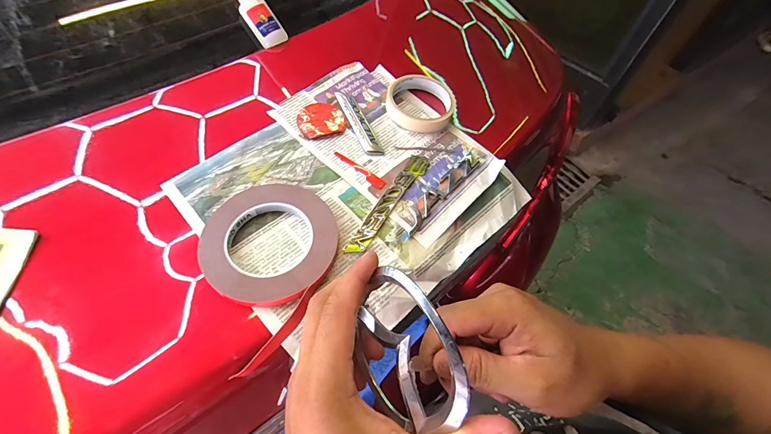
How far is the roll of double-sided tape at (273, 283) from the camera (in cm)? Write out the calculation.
Opposite edges: (197, 247), (338, 247)
Actual size ≈ 13.6 cm
Apparent size = 338 - 197 = 141 px
Focal length ≈ 340 px
Distance = focal length · actual size / apparent size = 340 · 13.6 / 141 = 32.8 cm
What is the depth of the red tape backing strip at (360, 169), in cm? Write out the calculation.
Opposite edges: (334, 153), (384, 186)
Actual size ≈ 6.9 cm
Apparent size = √((384 - 334)² + (186 - 153)²) = 60 px
Distance = focal length · actual size / apparent size = 340 · 6.9 / 60 = 39.1 cm
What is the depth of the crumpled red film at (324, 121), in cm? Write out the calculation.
Opposite edges: (296, 121), (347, 121)
Actual size ≈ 6.3 cm
Apparent size = 347 - 296 = 51 px
Distance = focal length · actual size / apparent size = 340 · 6.3 / 51 = 42.0 cm
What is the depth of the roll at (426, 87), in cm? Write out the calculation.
Opposite edges: (385, 103), (456, 103)
Actual size ≈ 9.1 cm
Apparent size = 456 - 385 = 71 px
Distance = focal length · actual size / apparent size = 340 · 9.1 / 71 = 43.6 cm
